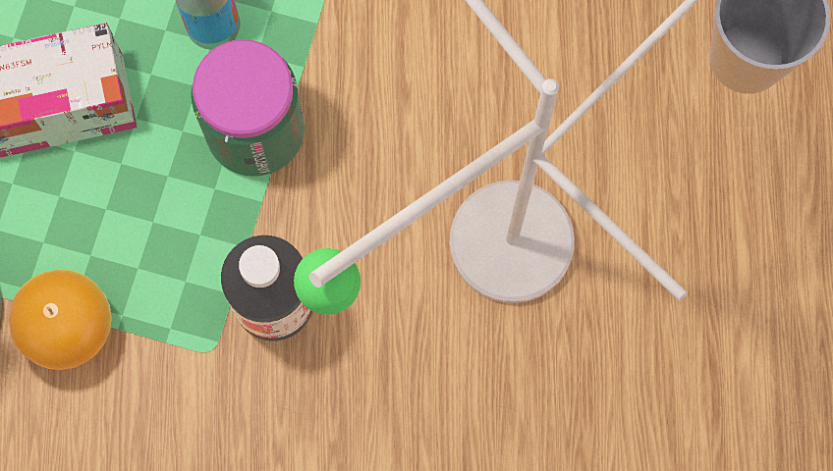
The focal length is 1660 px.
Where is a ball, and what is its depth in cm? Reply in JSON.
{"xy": [331, 290], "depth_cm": 96.9}
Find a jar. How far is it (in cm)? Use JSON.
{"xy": [249, 107], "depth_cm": 130.1}
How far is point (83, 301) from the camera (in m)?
1.315
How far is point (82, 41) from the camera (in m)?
1.358
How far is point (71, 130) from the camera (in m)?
1.389
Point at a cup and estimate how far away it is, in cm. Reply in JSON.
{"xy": [764, 40], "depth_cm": 123.8}
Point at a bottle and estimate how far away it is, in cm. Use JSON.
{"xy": [264, 287], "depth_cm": 126.3}
